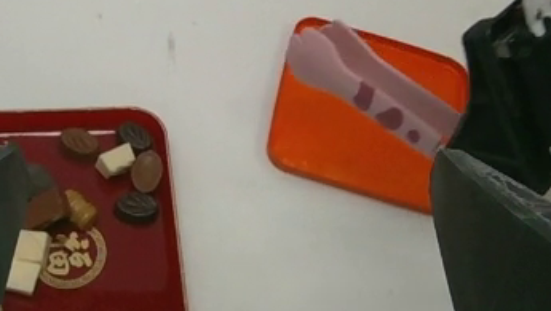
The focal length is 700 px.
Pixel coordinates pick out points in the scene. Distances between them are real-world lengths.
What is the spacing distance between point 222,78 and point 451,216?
0.528m

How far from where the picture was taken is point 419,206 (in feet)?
2.028

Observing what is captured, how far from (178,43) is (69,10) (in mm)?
110

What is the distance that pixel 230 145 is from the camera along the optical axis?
614 millimetres

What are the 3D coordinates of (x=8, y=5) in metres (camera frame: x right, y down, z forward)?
(-0.255, -0.143, 0.641)

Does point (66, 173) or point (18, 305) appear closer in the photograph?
point (18, 305)

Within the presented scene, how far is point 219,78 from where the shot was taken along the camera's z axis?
2.131 ft

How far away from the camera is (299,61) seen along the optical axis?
470 millimetres

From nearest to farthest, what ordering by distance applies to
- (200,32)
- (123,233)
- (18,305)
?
(18,305)
(123,233)
(200,32)

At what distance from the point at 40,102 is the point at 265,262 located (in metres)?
0.237

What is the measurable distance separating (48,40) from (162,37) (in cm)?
10.6

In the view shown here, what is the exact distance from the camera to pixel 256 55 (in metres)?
0.676

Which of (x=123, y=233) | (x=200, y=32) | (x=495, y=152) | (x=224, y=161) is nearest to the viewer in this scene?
(x=495, y=152)

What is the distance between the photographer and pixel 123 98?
0.615 m

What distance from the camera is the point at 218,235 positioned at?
1.862 feet

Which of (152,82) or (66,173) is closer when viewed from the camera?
(66,173)

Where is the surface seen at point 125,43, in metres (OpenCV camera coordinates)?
(-0.143, -0.106, 0.647)

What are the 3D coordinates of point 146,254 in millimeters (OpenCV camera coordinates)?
(-100, 75, 543)

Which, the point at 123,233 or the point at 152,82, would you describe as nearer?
the point at 123,233

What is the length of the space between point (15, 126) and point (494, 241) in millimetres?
522

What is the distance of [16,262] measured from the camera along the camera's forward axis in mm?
500

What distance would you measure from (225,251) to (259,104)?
151 mm

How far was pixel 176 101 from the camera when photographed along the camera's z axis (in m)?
0.626
